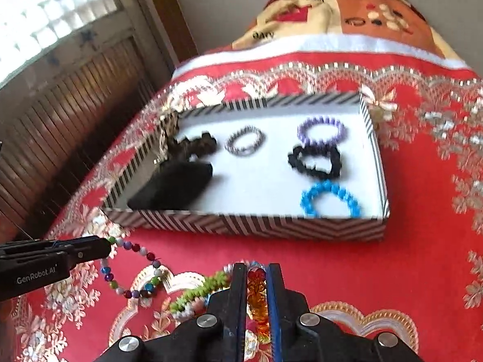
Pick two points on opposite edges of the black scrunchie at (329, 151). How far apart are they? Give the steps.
True size ≈ 6.1 cm
Edges: (288, 163), (340, 161)
Size in pixels = sqrt((340 - 288)^2 + (163 - 161)^2) = 52 px
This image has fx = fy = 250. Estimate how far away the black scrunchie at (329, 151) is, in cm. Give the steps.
Depth = focal length * true size / size in pixels = 250 * 6.1 / 52 = 29.3 cm
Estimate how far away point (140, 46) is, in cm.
63.8
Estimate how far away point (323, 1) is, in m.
0.51
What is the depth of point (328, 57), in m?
0.41
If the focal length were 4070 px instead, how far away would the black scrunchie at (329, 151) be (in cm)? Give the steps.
Depth = focal length * true size / size in pixels = 4070 * 6.1 / 52 = 477.4 cm
